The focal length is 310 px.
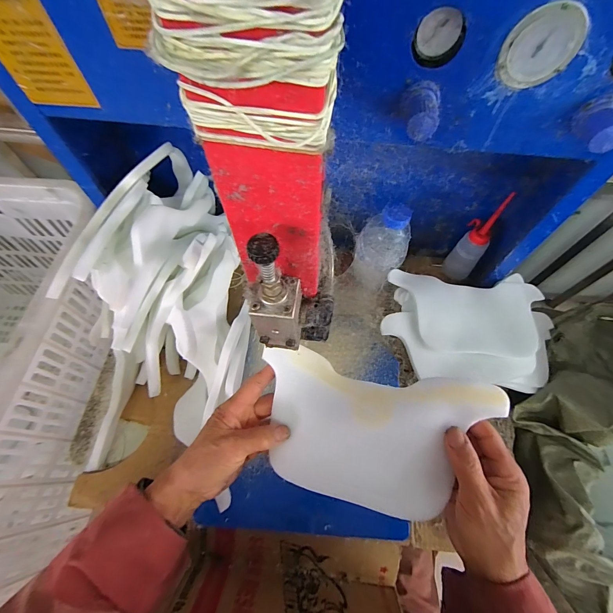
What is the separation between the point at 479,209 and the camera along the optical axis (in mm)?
541

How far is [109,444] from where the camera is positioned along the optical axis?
0.481m

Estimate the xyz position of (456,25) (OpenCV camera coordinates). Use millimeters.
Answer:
(123, -231, 257)

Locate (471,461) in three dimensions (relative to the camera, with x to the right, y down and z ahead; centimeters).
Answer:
(14.9, 14.0, 28.2)

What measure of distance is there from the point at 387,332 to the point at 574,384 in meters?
0.305

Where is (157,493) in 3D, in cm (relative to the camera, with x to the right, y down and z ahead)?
(-14.2, 17.7, 29.8)

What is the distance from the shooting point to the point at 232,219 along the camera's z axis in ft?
0.633

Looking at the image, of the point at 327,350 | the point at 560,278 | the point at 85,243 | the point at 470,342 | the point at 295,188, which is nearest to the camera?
the point at 295,188

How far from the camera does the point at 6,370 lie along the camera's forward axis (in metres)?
0.394

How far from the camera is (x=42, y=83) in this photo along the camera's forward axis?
32.8 centimetres

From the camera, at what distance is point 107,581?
0.854 ft

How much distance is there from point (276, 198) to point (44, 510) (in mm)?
621

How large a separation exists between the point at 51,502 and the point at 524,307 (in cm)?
81.4

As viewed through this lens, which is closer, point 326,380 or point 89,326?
point 326,380

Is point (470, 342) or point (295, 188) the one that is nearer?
point (295, 188)

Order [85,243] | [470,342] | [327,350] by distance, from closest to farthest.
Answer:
[85,243]
[470,342]
[327,350]

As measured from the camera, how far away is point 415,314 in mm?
476

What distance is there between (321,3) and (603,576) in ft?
2.260

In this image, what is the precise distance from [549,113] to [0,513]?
31.85 inches

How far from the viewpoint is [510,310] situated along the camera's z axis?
50.2 cm

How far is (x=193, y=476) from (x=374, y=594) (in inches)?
13.60

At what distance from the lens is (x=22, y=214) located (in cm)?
59.2

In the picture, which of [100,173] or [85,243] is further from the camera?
[100,173]
